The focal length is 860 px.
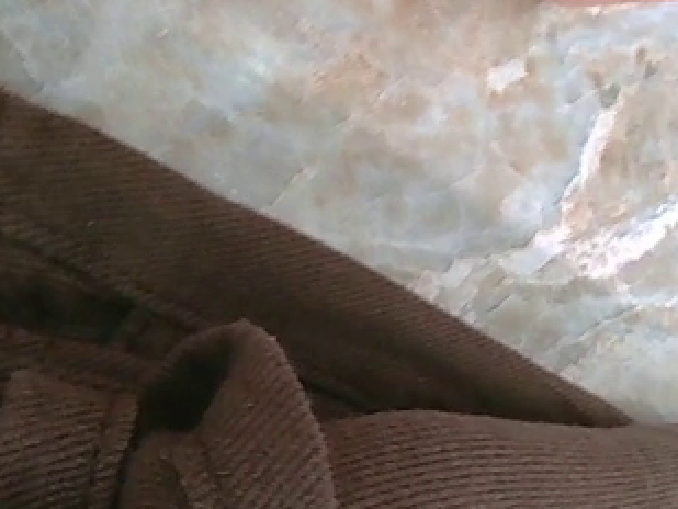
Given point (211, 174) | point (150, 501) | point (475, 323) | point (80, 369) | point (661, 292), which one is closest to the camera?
point (150, 501)

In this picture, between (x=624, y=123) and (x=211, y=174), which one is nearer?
(x=211, y=174)

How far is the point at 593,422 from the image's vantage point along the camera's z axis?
0.640 ft

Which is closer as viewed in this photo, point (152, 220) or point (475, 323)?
point (152, 220)

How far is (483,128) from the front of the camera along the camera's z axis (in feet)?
0.582

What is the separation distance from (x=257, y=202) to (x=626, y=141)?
96mm

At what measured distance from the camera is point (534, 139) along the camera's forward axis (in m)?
0.185

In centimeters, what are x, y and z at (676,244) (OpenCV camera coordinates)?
(8.7, -0.3, 21.7)

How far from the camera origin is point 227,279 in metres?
0.140

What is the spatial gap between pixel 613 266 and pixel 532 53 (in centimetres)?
5.6

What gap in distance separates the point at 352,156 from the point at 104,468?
0.267 feet

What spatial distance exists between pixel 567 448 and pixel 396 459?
43mm

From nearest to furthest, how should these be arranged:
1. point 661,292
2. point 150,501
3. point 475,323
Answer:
point 150,501
point 475,323
point 661,292

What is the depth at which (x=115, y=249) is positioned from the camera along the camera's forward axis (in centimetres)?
12.8

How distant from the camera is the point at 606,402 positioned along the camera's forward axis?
20.5 centimetres

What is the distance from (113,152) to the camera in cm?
12.6

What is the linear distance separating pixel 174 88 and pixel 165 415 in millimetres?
57

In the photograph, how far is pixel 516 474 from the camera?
14.5cm

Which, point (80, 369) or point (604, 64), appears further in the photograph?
point (604, 64)

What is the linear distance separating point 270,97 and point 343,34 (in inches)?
0.73

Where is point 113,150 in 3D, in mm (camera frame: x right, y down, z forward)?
(-32, -14, 126)

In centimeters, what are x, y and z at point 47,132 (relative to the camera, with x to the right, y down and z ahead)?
(-3.9, -1.6, 12.0)

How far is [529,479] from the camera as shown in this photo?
0.147 meters
